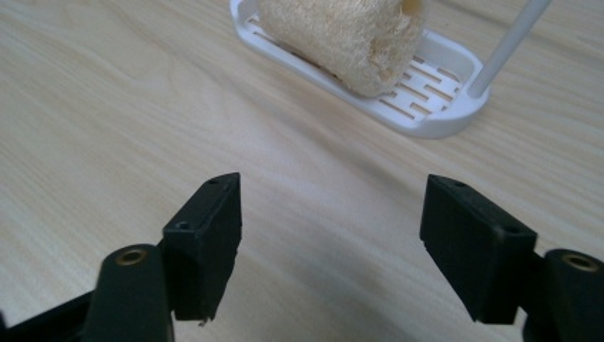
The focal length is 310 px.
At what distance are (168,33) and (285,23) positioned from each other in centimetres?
9.5

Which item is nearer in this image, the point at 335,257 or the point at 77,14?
the point at 335,257

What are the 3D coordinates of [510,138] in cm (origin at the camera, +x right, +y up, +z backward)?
(11.3, 1.7, -16.6)

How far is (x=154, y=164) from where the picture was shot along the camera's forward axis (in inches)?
6.16

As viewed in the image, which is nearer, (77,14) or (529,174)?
(529,174)

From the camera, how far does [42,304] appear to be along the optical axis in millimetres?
125

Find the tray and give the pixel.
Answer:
(435, 113)

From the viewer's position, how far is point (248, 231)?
0.140m

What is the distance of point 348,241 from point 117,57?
0.179 meters

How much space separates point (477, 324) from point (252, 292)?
92mm

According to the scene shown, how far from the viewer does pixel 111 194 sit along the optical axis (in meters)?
0.148

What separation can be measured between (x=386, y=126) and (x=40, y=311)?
17.8cm

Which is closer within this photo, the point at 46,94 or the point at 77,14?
the point at 46,94

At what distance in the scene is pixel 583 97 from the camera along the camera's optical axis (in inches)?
7.12

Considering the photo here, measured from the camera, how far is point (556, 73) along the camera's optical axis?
7.48 inches

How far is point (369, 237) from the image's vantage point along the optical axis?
0.458ft

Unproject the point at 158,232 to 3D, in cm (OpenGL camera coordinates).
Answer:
(-6.5, -2.8, -14.0)

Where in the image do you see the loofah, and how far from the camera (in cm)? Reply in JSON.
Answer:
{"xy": [342, 39], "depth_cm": 13.9}

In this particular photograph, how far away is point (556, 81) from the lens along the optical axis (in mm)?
187
